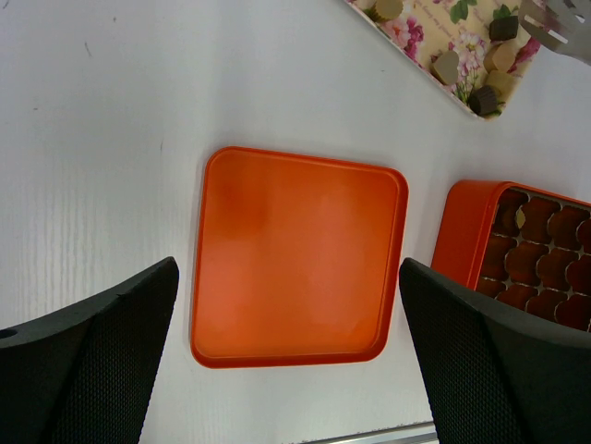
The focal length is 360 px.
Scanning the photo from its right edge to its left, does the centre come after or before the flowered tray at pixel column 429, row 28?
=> after
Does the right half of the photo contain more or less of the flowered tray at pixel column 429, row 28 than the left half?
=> more
